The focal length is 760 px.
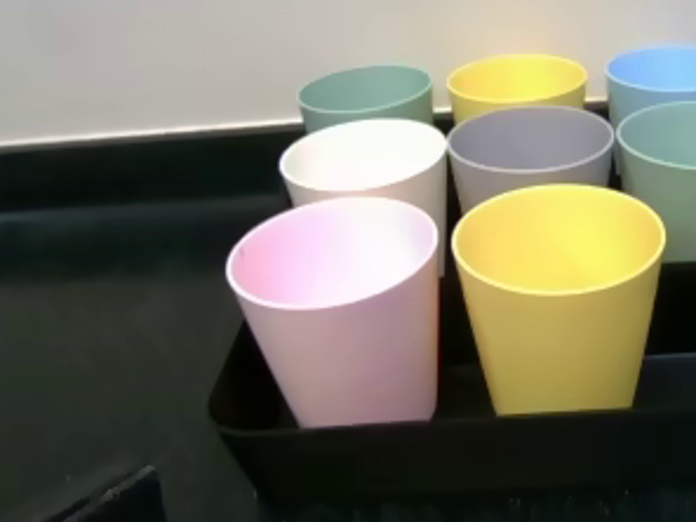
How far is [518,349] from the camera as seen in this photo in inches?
9.76

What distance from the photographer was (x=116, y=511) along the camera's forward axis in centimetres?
9.2

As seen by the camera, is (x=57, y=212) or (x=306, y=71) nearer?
(x=306, y=71)

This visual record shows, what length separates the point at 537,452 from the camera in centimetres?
26.2

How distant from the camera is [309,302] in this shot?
308mm

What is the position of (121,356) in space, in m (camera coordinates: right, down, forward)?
(-0.111, 0.048, 0.407)

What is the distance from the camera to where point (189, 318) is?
16.76 inches

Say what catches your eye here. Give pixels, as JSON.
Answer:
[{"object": "cups", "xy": [560, 285]}]

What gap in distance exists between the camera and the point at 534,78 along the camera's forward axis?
42.5cm

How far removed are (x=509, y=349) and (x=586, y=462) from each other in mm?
54

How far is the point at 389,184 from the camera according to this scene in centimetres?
32.6

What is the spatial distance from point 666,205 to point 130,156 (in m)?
0.35

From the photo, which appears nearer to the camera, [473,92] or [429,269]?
[429,269]

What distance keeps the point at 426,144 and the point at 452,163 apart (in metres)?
0.02

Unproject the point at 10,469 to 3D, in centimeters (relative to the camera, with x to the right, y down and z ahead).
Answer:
(-14.0, 8.9, 34.9)

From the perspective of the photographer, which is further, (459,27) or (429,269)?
(459,27)

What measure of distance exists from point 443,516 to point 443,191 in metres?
0.14

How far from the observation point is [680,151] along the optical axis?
13.40 inches
